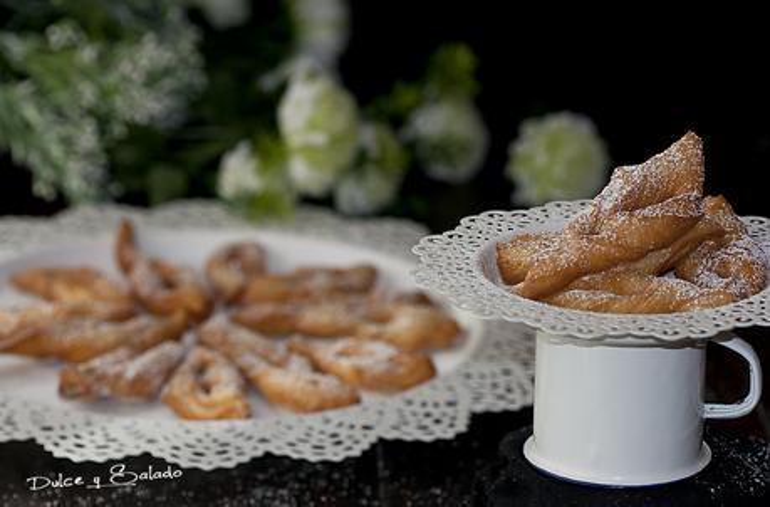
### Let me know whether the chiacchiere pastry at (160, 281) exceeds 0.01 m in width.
yes

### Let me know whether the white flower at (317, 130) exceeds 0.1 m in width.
no

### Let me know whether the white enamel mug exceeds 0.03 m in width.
yes

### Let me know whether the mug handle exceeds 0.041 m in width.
no

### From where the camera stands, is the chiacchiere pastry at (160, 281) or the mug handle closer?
Closer: the mug handle

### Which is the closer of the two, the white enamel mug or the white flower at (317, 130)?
Closer: the white enamel mug

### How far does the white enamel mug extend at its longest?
0.10 m.

